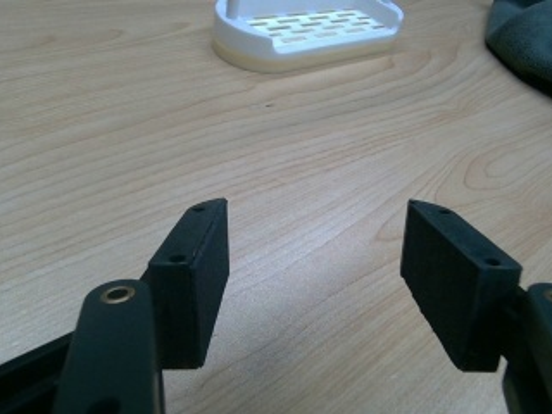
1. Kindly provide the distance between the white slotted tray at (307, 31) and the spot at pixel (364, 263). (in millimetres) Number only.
201
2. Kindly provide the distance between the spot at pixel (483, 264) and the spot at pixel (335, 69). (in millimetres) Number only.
236
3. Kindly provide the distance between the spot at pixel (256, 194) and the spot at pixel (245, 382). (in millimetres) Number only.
85
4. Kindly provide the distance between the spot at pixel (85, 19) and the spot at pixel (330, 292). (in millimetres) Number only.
255
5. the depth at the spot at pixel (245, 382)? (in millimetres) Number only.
121
